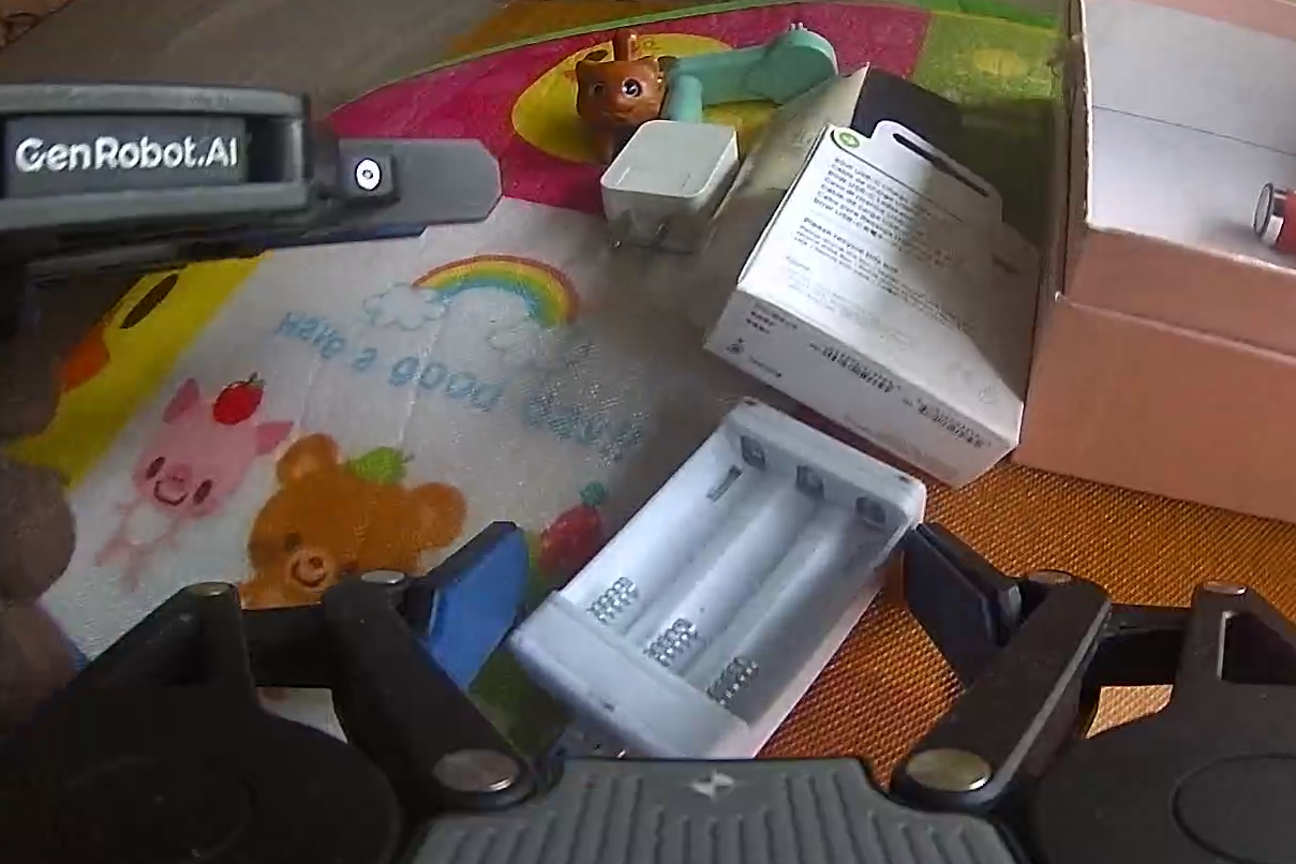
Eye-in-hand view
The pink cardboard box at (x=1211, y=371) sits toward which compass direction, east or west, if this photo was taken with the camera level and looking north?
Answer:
East
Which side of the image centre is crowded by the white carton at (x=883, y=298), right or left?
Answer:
Right
